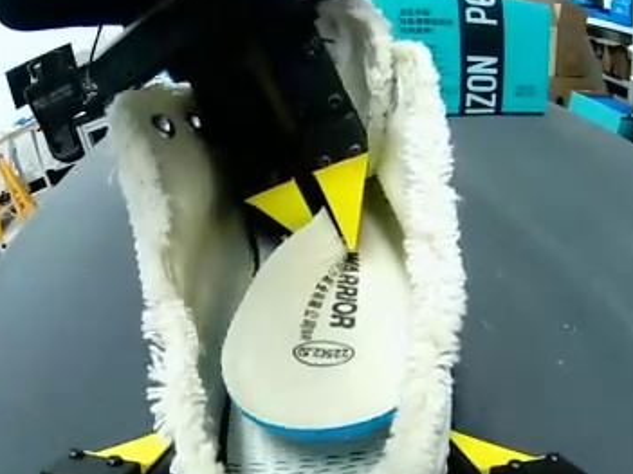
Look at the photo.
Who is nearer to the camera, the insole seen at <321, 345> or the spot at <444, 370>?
The spot at <444, 370>
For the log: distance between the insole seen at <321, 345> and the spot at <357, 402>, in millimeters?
22mm
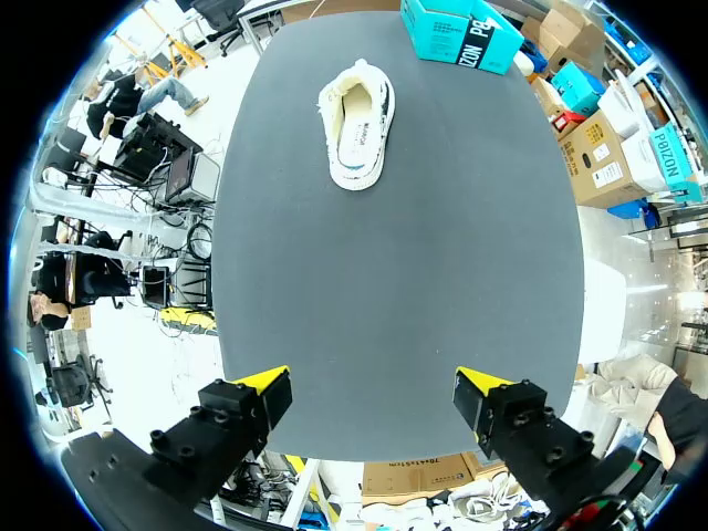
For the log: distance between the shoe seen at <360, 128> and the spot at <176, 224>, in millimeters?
1176mm
